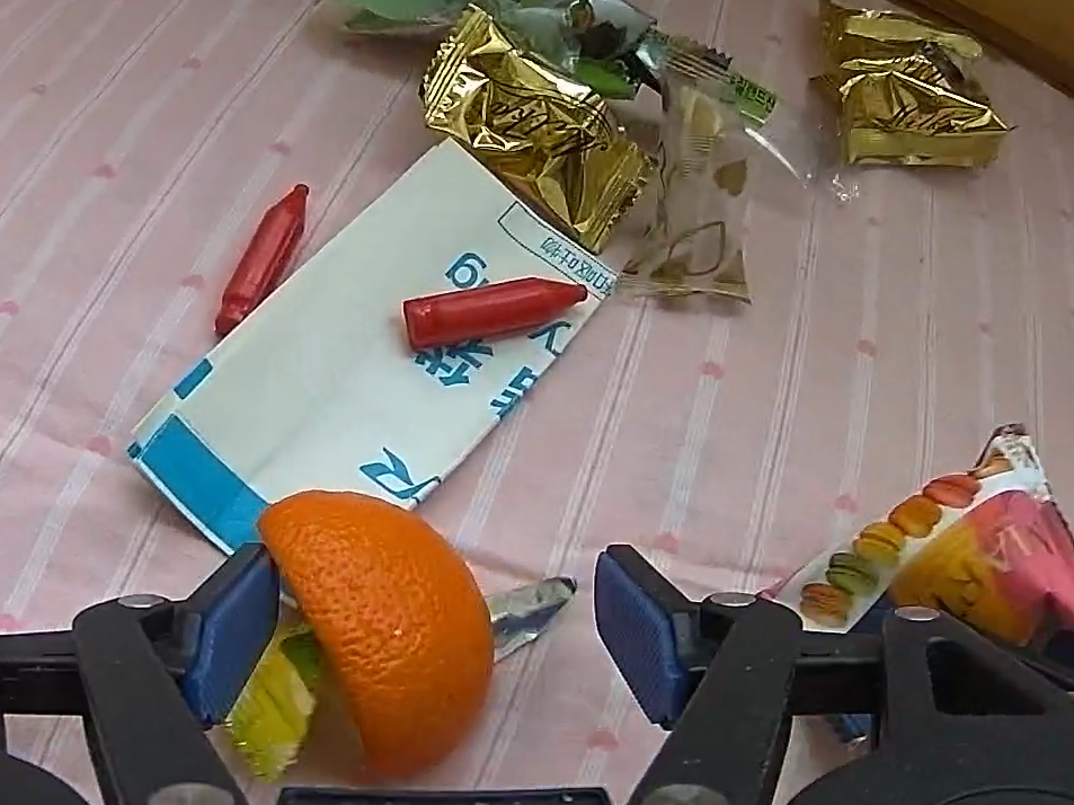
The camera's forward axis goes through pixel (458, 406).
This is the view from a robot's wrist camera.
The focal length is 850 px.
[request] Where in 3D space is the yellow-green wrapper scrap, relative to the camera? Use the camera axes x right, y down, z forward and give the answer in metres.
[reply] [-0.031, 0.061, 0.140]
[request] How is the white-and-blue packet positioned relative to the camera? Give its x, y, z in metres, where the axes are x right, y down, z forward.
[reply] [-0.025, 0.003, 0.197]
